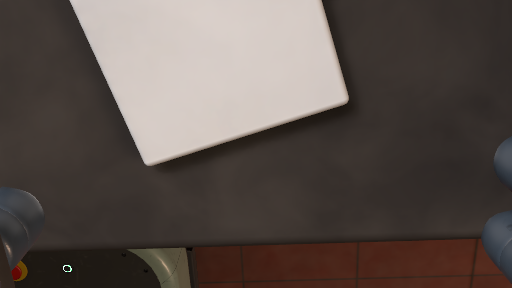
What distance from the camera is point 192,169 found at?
22.7 centimetres

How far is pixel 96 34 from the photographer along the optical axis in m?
0.197

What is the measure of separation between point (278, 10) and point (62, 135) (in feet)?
0.387

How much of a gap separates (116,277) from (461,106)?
76.1 centimetres

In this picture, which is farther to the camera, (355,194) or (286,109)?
(355,194)

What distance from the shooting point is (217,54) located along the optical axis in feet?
0.654

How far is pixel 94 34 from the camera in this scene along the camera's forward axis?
7.77 inches

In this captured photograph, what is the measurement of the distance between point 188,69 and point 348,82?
72 mm

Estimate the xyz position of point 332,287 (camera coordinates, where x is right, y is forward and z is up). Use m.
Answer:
(0.190, 1.150, -0.356)

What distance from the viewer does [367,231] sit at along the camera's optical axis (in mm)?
237

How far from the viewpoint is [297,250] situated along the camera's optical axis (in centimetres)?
111.5

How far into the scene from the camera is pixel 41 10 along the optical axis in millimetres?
202

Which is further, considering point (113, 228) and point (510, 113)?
point (113, 228)

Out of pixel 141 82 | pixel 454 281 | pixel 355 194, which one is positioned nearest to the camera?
pixel 141 82

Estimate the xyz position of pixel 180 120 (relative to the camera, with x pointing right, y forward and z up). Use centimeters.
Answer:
(-3.4, 21.0, 1.1)

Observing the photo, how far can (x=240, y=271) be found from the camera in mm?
1139

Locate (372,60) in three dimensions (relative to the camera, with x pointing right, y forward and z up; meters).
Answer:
(0.052, 0.207, 0.037)

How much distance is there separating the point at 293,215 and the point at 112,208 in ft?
0.301

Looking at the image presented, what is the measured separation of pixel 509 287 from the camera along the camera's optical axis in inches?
44.91

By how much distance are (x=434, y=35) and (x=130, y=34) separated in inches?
5.17

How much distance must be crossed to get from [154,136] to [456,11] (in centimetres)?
14.3

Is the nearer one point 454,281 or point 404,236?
point 404,236

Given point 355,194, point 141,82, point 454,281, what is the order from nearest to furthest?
point 141,82 < point 355,194 < point 454,281
